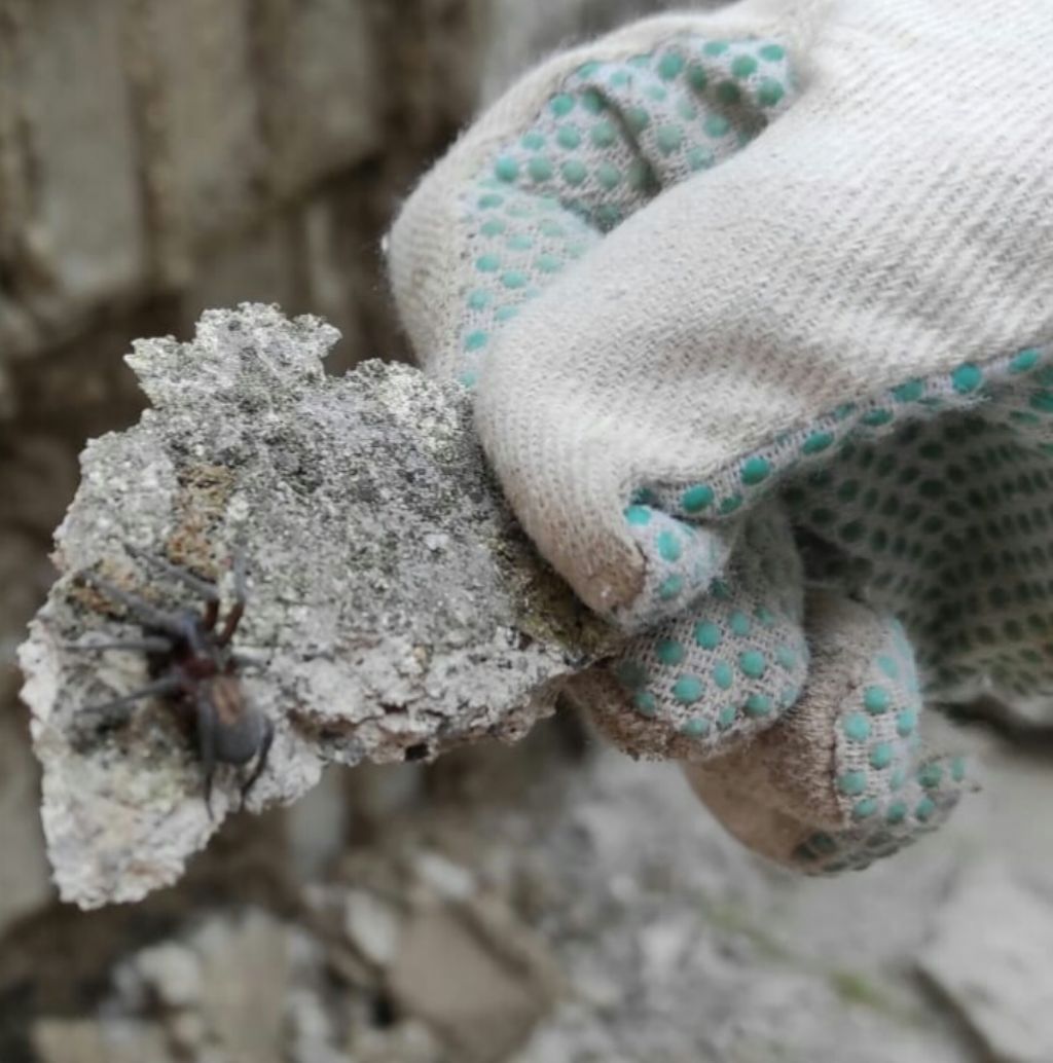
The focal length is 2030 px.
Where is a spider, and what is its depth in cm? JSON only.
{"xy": [194, 669], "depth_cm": 29.9}
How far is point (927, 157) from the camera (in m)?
0.334
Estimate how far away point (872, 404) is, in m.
0.330
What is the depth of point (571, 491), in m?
0.324
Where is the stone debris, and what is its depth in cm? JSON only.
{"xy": [310, 589], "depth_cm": 31.9}
